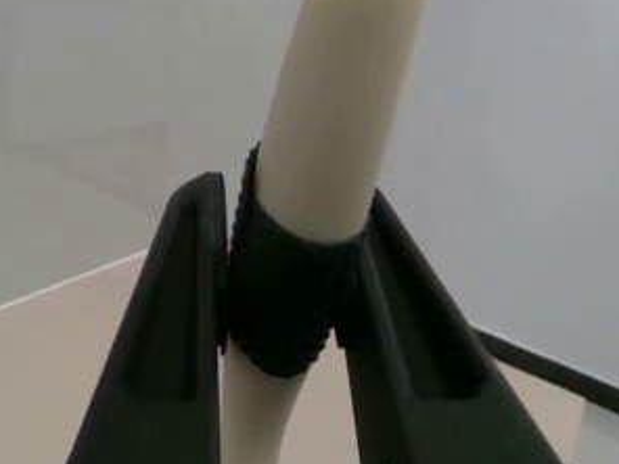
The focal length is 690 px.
1. Give me the depth of point (473, 352). I need it in cm.
8.5 centimeters.
2. How far away does point (164, 180) sit from the point where this was shot (cm)?
100.7 centimeters.
3. distance camera point (182, 124)
I need it in cm.
100.2 centimeters.
